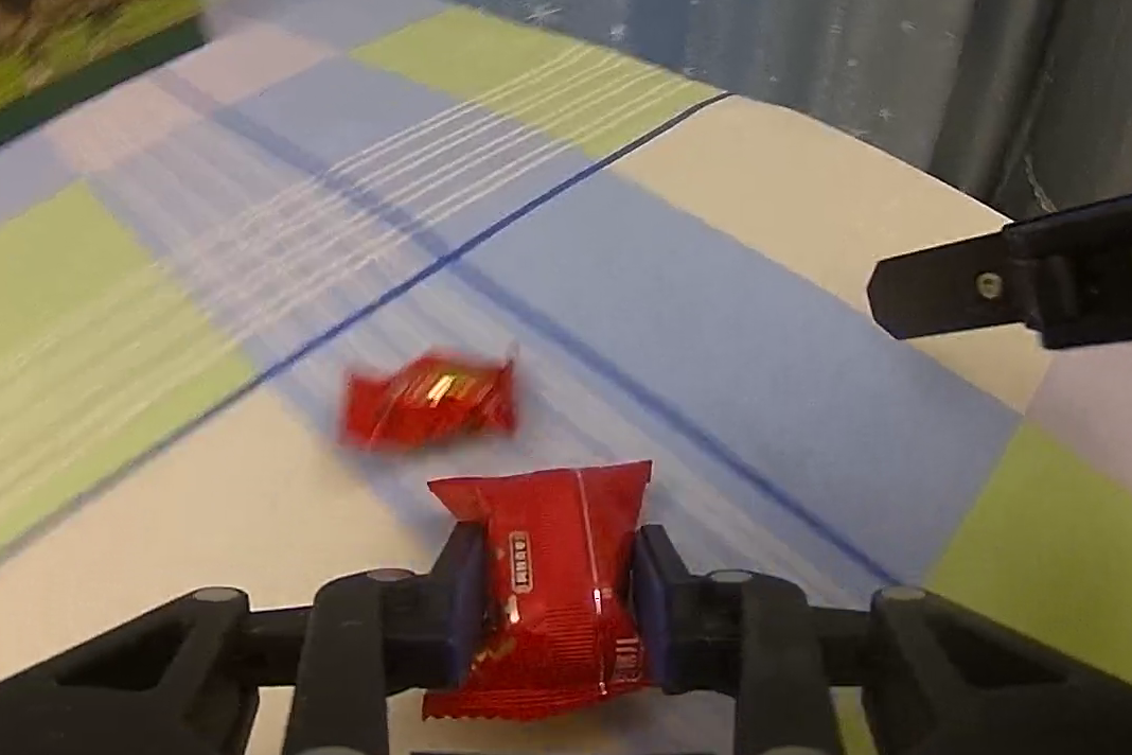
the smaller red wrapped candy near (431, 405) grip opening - 24 mm.
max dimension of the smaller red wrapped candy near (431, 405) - 47 mm.
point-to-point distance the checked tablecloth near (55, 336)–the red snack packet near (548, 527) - 191 mm.
